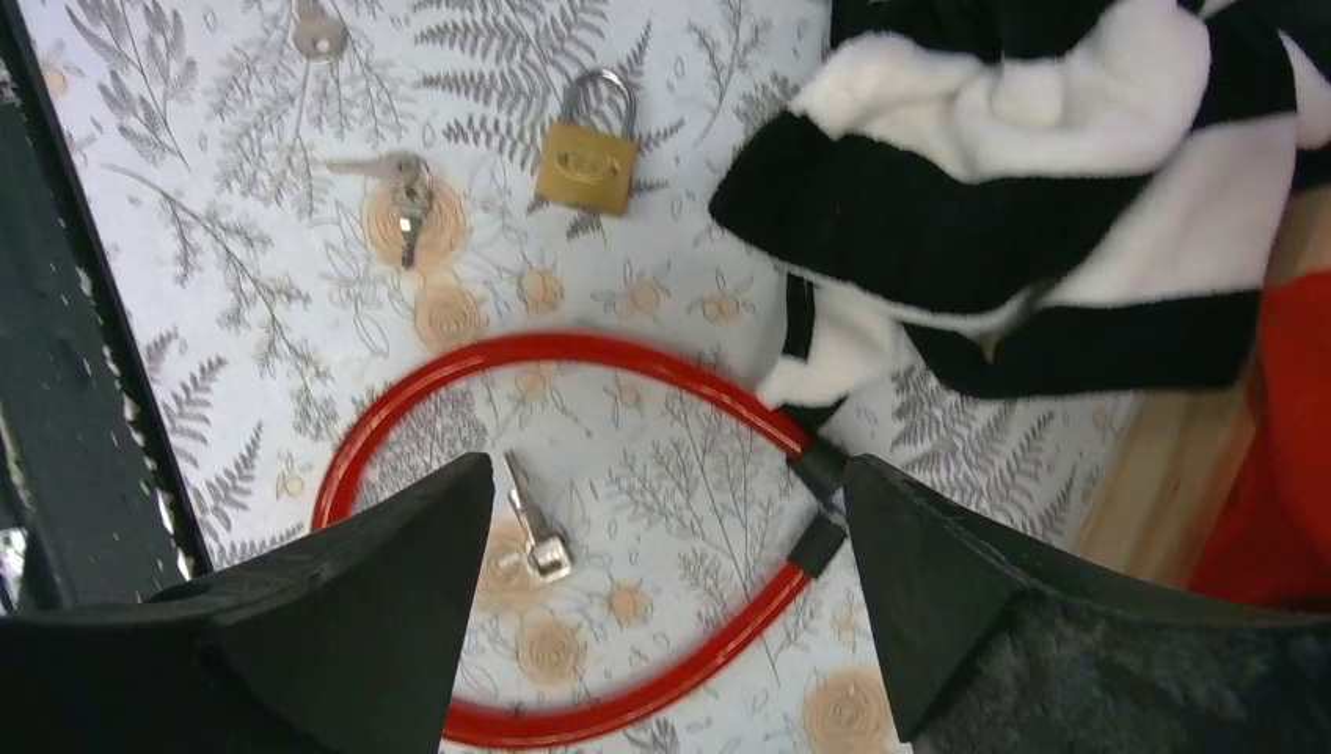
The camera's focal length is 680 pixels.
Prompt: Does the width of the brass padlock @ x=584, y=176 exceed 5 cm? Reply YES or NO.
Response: NO

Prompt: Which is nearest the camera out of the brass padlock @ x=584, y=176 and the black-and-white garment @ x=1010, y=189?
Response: the black-and-white garment

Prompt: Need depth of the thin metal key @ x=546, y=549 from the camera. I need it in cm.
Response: 28.4 cm

